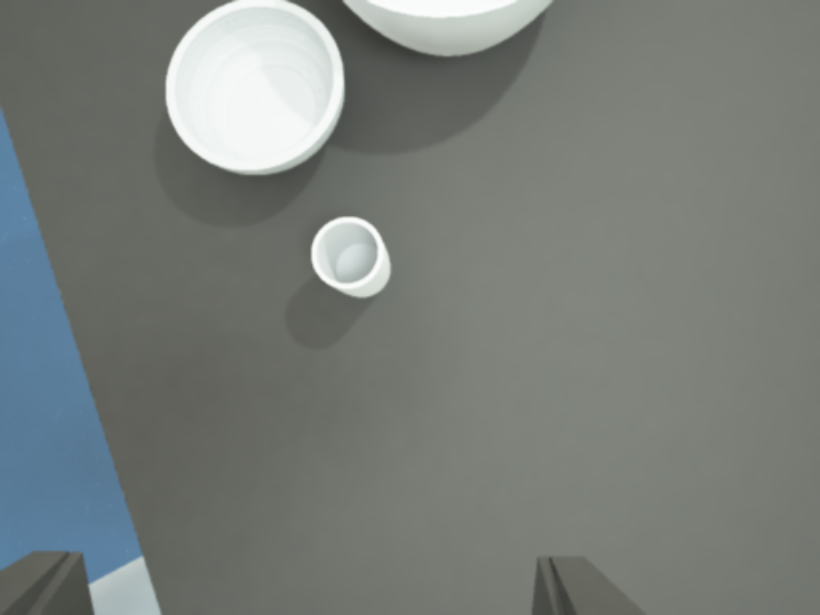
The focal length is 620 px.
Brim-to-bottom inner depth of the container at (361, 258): 4.1 centimetres
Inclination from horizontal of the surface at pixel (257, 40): 54°
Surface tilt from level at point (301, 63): 43°
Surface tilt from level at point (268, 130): 0°
